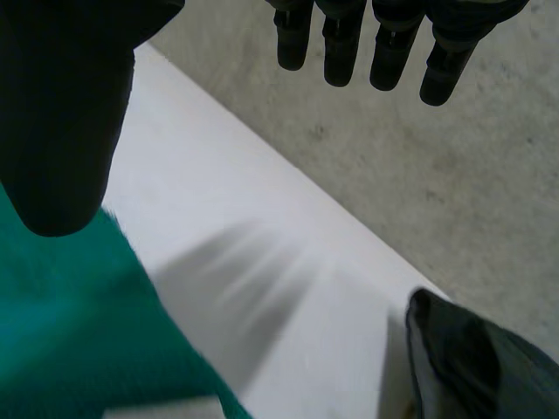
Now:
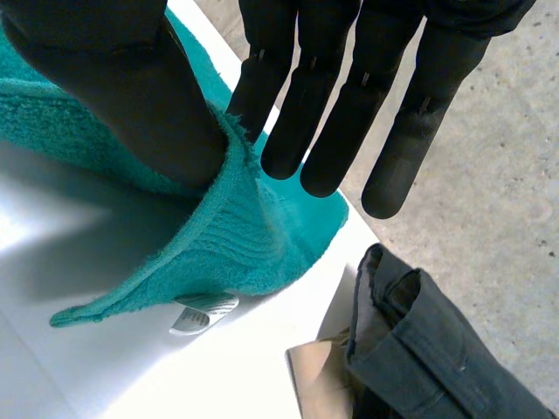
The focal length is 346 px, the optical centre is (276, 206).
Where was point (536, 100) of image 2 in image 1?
[555, 86]
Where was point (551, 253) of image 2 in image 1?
out of view
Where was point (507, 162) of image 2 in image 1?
[539, 158]
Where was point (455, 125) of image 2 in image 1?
[471, 131]
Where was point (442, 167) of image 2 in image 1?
[467, 177]
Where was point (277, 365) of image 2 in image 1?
out of view
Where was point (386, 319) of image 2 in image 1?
[460, 400]
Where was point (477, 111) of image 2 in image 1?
[492, 111]
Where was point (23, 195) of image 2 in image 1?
out of view
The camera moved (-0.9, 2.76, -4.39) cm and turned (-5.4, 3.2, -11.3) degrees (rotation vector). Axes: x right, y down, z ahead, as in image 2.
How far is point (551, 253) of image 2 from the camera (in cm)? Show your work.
Match in image 1: out of view, so can't triangulate
Estimated depth ~ 53.5 cm
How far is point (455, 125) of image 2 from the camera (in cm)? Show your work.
Match in image 1: (471, 131)
Lens distortion: small
Corrected for the turn = (471, 131) rotated by (5.4, -3.2, 11.3) degrees = (464, 137)
Shift in y = 137 - 125 = 12 px
Pixels from centre = 137 - 206 = -69 px
Depth = (focal length * move down - pixels from centre * move ahead) / shift = (346 * 2.76 - (-69) * (-4.39)) / 12 = (954.96 - 302.91) / 12 = 652.05 / 12 = 54.3 cm
